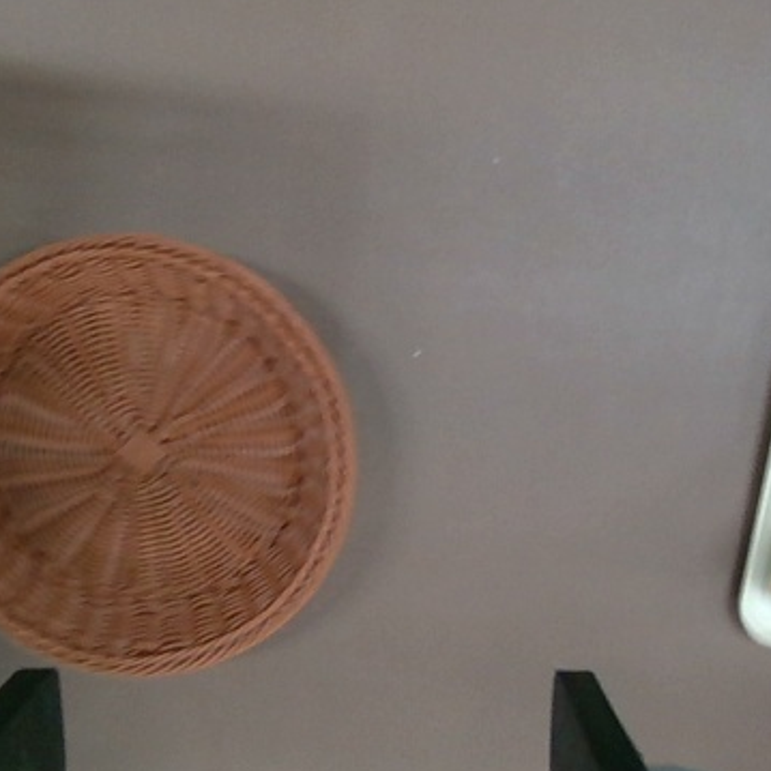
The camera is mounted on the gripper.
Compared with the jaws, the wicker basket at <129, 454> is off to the left.
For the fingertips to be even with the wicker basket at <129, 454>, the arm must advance 41 cm.
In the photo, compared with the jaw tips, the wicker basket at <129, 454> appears higher.
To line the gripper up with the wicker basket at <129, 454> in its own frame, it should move 16 cm to the left and 4 cm down.
